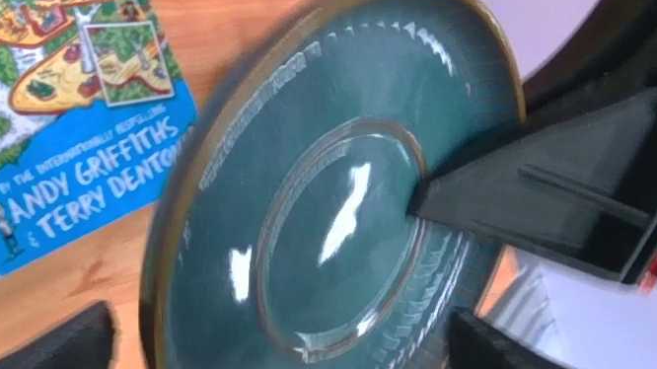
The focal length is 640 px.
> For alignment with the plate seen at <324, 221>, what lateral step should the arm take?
right 12 millimetres
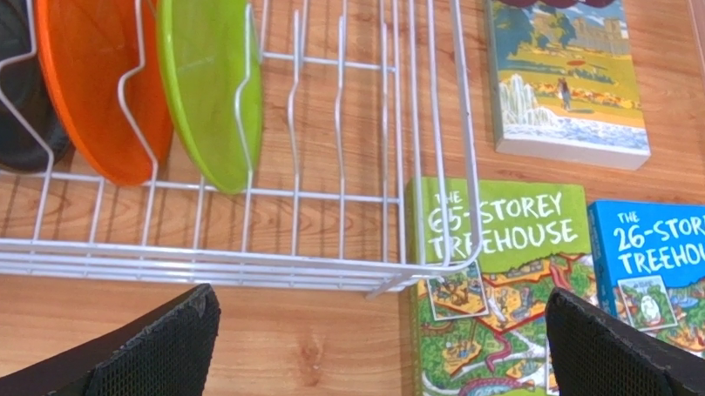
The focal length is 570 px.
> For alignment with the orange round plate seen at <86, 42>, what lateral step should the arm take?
left 153 millimetres
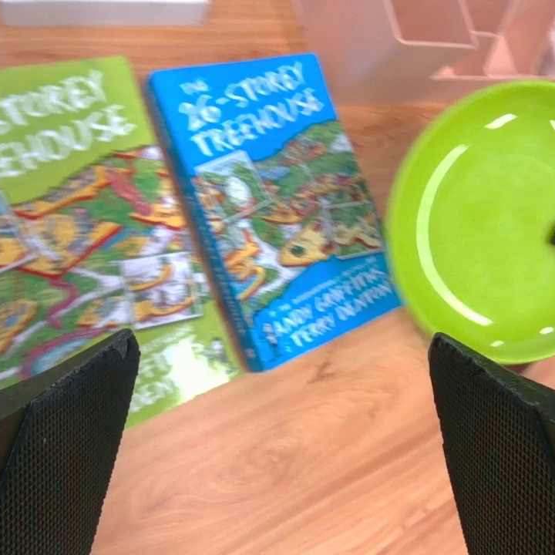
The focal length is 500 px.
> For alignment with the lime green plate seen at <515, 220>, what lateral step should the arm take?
right 132 millimetres
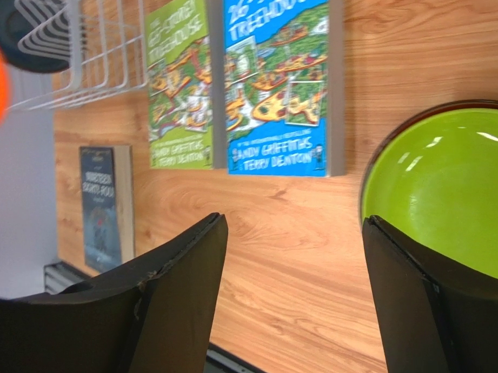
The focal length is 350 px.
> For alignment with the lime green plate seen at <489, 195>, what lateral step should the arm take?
right 133 millimetres
